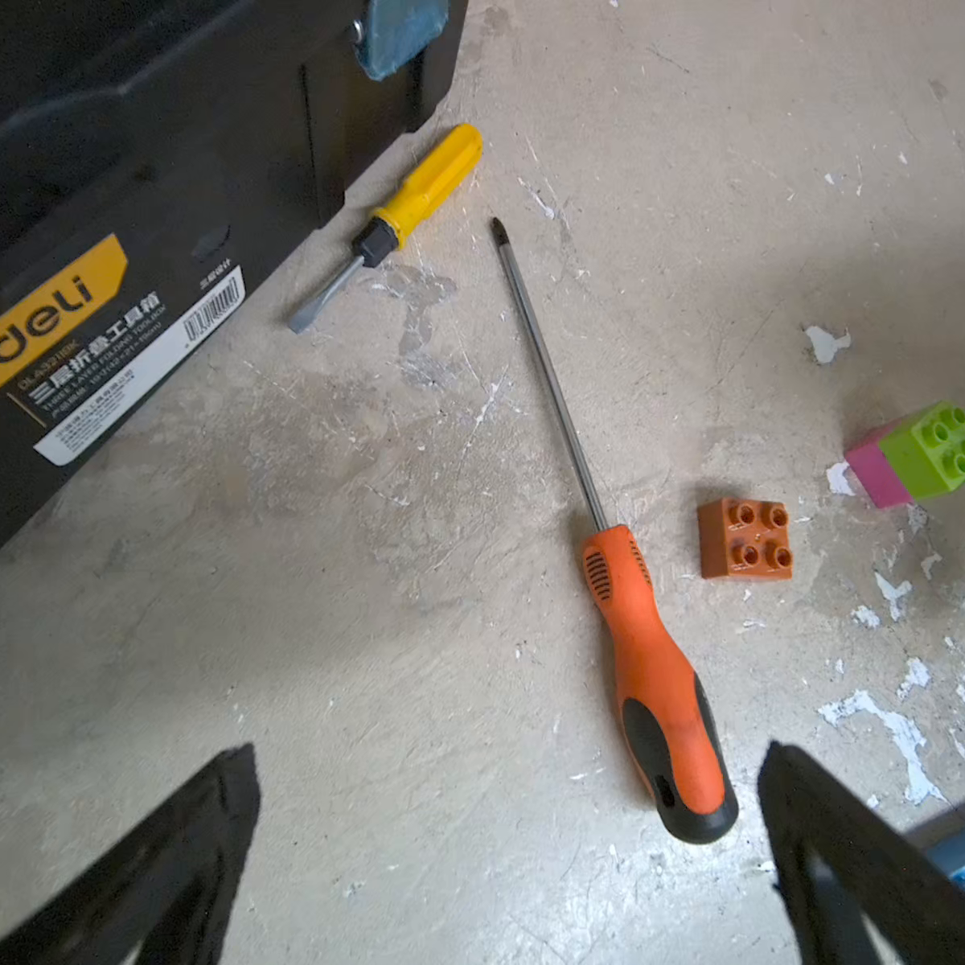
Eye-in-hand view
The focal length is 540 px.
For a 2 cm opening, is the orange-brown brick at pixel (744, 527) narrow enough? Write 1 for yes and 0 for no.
0
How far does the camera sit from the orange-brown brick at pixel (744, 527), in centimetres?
23.4 cm
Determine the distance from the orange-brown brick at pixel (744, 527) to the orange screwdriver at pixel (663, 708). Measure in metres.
0.084 m
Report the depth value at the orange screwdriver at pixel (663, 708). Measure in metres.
0.193 m
